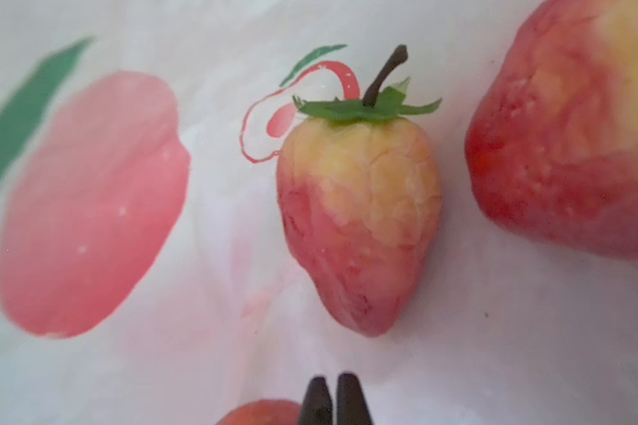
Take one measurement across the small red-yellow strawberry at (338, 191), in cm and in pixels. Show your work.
Real size: about 4.8 cm
Edge pixels: (278, 192), (440, 190)
Apparent size = sqrt((440 - 278)^2 + (192 - 190)^2) = 162 px
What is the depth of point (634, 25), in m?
0.07
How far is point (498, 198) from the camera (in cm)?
10.4
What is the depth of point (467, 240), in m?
0.14
